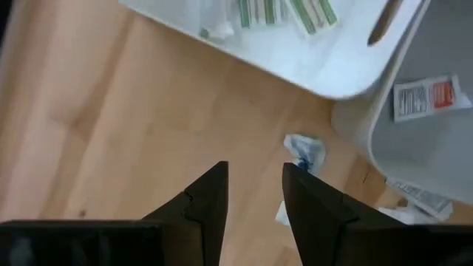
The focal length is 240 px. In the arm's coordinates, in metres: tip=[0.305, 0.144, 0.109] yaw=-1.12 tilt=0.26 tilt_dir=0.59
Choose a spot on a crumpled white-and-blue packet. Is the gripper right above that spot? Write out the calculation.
Crumpled white-and-blue packet: at (303, 151)
Spot straight below the gripper: (254, 145)
Error right in the picture: about 0.044 m
Error up in the picture: about -0.006 m
Picture right, in the arm's axes = (cos(yaw), sin(yaw)) = (cos(-1.12), sin(-1.12)) = (0.436, -0.900)
Picture up, in the arm's axes = (-sin(yaw), cos(yaw)) = (0.900, 0.436)
Move = error right * picture right + error up * picture up = 0.044 * (0.436, -0.900) + (-0.006) * (0.900, 0.436) = (0.014, -0.042) m
Target = tip + move = (0.305, 0.144) + (0.014, -0.042) = (0.319, 0.102) m
Distance to move = sqrt(0.014^2 + (-0.042)^2) = 0.044 m
Lined up (within 0.02 m)? 0.044 >= 0.02, so no
